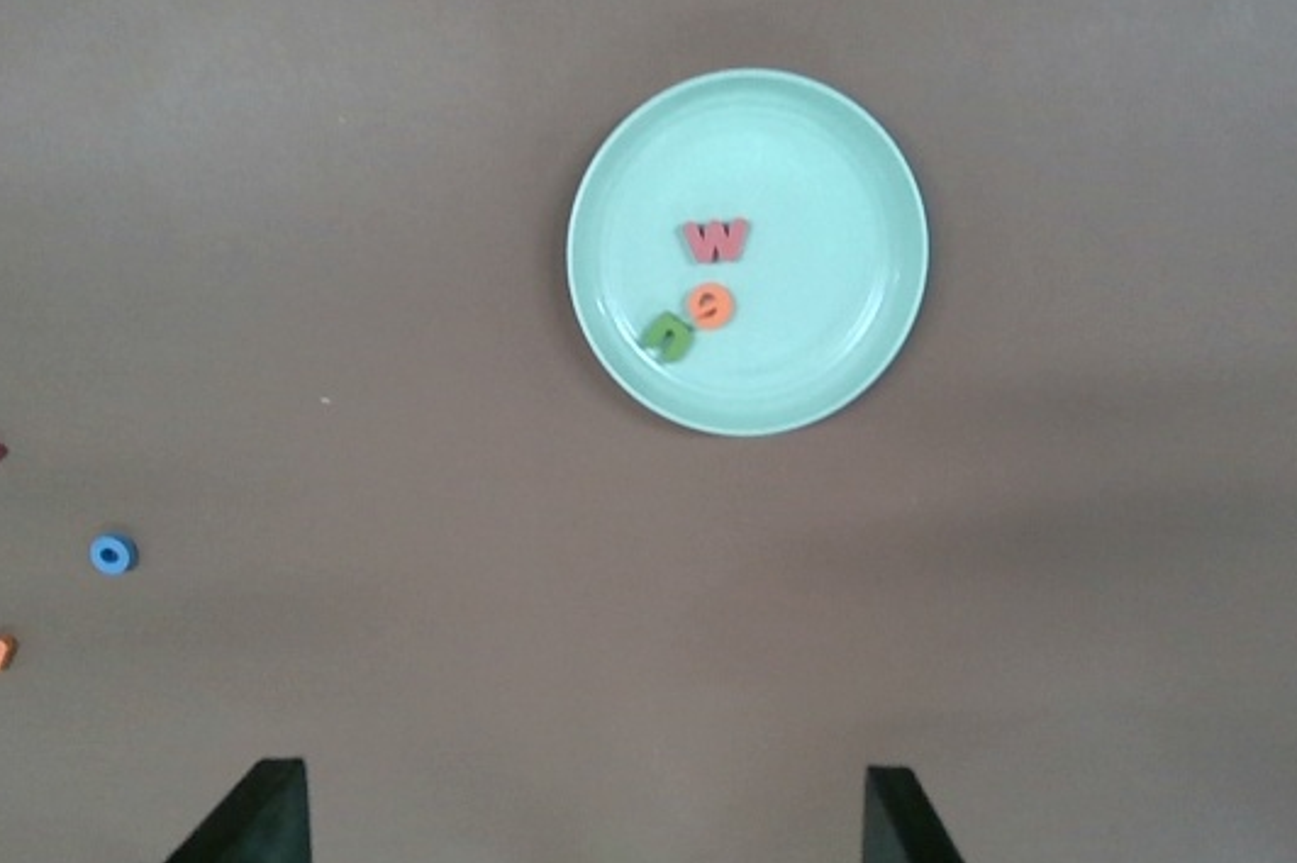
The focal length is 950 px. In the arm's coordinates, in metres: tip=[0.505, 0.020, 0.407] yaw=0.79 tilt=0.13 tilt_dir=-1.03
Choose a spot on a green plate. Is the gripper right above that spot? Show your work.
Green plate: pixel (847, 171)
Going straight down, the gripper lands at: (652, 385)
Offset right in the picture ≈ 0.109 m
Offset up in the picture ≈ 0.118 m
Picture right, in the arm's axes = (cos(yaw), sin(yaw)) = (cos(0.79), sin(0.79)) = (0.704, 0.710)
Picture up, in the arm's axes = (-sin(yaw), cos(yaw)) = (-0.710, 0.704)
Move = offset right * picture right + offset up * picture up = 0.109 * (0.704, 0.710) + 0.118 * (-0.710, 0.704) = (-0.007, 0.160) m
Goal = tip + move = (0.505, 0.020) + (-0.007, 0.160) = (0.498, 0.180) m
Distance to move = sqrt((-0.007)^2 + 0.160^2) = 0.160 m
Lined up (within 0.02 m)? 0.160 >= 0.02, so no
